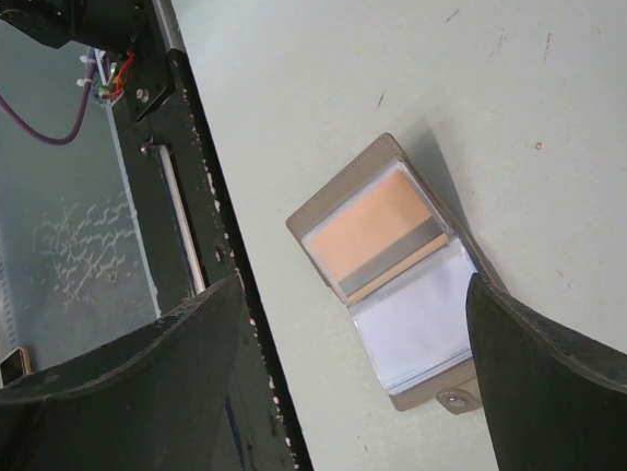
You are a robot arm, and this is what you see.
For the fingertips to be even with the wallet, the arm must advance 10.5 centimetres.
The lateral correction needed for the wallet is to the right.
